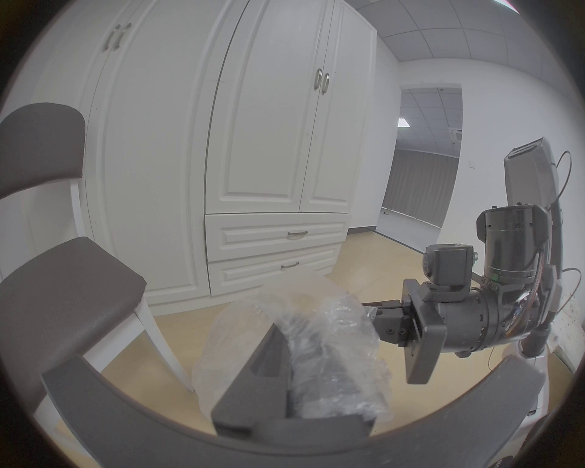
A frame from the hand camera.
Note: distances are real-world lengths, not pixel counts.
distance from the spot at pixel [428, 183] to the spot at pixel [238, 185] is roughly 266.0 in
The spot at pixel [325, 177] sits 28.6 in from the camera.
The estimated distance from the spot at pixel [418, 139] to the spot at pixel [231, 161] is 245.3 in.
